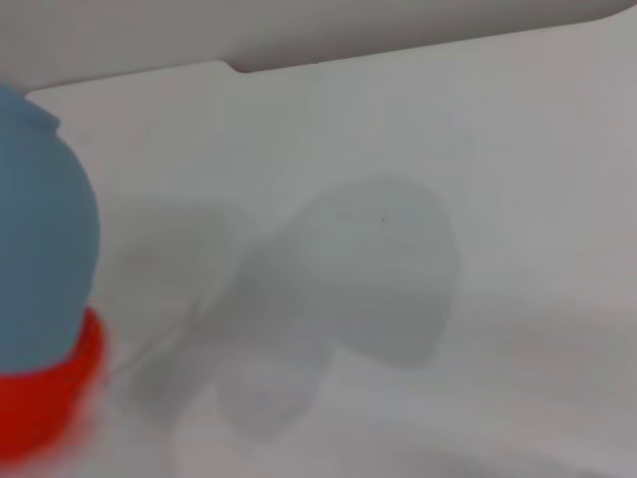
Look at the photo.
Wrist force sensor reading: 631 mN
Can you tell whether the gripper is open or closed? No, it can't be told
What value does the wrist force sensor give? 631 mN
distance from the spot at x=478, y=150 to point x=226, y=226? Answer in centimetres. 19.4cm
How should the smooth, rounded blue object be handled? Gently, with a steady grip
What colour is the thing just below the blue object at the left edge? Red
